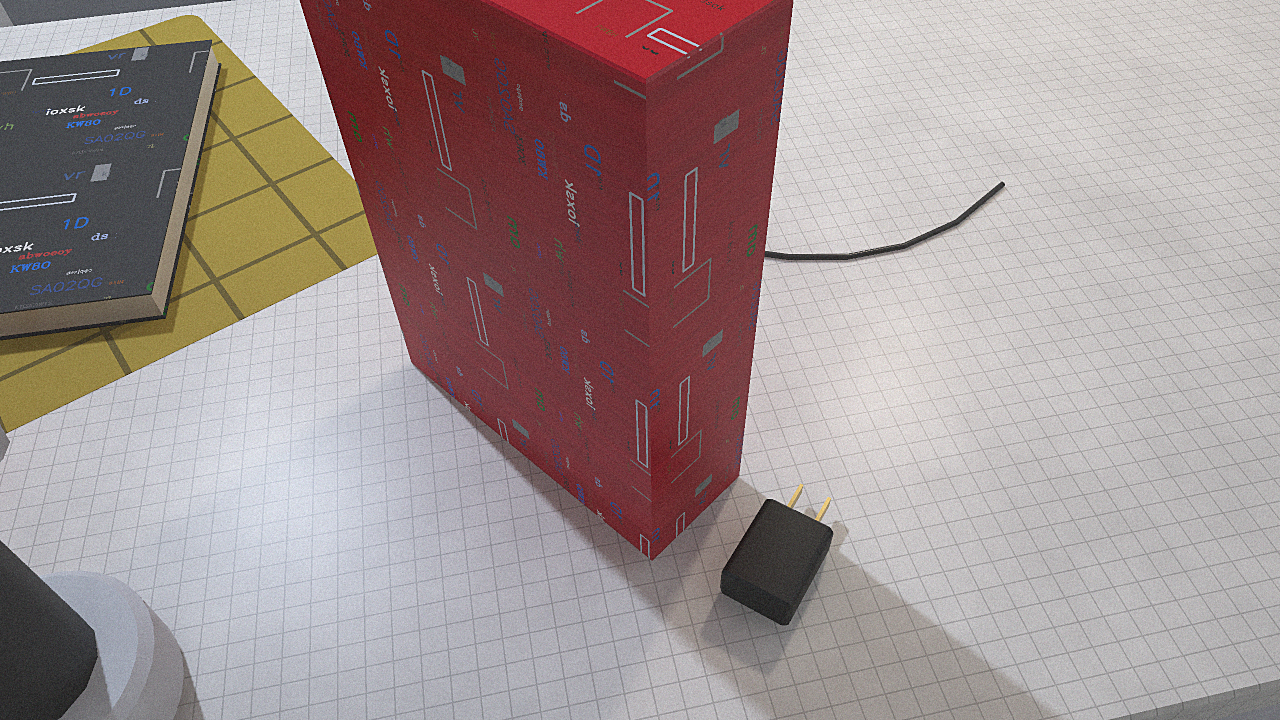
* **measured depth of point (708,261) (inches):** 11.2
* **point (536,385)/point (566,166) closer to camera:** point (566,166)
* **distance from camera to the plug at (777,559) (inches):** 14.3
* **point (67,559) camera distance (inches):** 15.4
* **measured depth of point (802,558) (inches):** 14.3
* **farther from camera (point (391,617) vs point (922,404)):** point (922,404)
